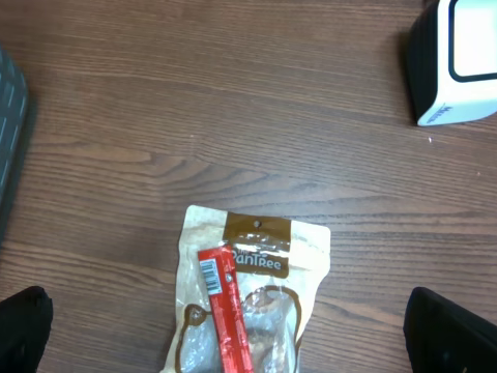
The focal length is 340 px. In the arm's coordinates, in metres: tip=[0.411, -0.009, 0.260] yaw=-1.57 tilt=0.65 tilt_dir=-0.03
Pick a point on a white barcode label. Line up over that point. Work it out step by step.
White barcode label: pixel (207, 264)
Spot straight below the gripper: (214, 270)
Gap right in the picture ~ -0.007 m
Gap up in the picture ~ 0.005 m
Picture right, in the arm's axes = (cos(yaw), sin(yaw)) = (cos(-1.57), sin(-1.57)) = (0.001, -1.000)
Picture up, in the arm's axes = (-sin(yaw), cos(yaw)) = (1.000, 0.001)
Move = gap right * picture right + gap up * picture up = -0.007 * (0.001, -1.000) + 0.005 * (1.000, 0.001) = (0.005, 0.007) m
Target = tip + move = (0.411, -0.009) + (0.005, 0.007) = (0.416, -0.002) m
Distance to move = sqrt(0.005**2 + 0.007**2) = 0.009 m
Lined up before moving (within 0.02 m)? 0.009 < 0.02, so yes
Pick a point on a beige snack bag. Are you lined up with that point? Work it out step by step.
Beige snack bag: pixel (281, 247)
Spot straight below the gripper: (214, 270)
Gap right in the picture ~ 0.067 m
Gap up in the picture ~ 0.023 m
Picture right, in the arm's axes = (cos(yaw), sin(yaw)) = (cos(-1.57), sin(-1.57)) = (0.001, -1.000)
Picture up, in the arm's axes = (-sin(yaw), cos(yaw)) = (1.000, 0.001)
Move = gap right * picture right + gap up * picture up = 0.067 * (0.001, -1.000) + 0.023 * (1.000, 0.001) = (0.023, -0.067) m
Target = tip + move = (0.411, -0.009) + (0.023, -0.067) = (0.434, -0.076) m
Distance to move = sqrt(0.023**2 + (-0.067)**2) = 0.071 m
Lined up (within 0.02 m)? 0.071 >= 0.02, so no
